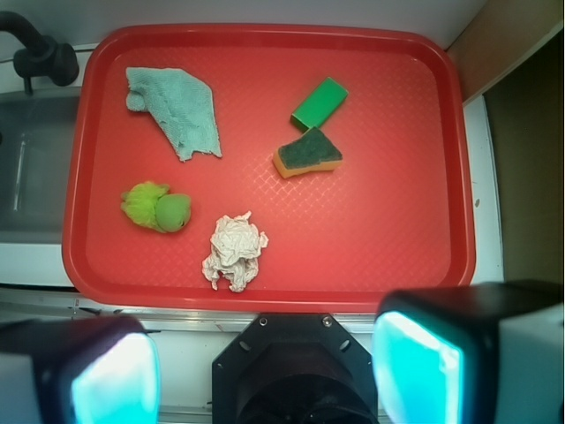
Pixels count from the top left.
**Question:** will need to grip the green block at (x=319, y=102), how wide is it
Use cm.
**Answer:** About 2.8 cm

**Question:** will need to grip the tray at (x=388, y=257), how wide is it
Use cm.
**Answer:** About 39.7 cm

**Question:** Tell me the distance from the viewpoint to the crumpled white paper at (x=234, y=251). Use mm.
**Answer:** About 252 mm

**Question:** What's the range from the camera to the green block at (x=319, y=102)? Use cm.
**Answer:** About 28.6 cm

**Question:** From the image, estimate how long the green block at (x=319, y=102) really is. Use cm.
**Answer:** About 6.0 cm

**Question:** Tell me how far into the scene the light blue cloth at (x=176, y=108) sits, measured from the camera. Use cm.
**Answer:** About 28.7 cm

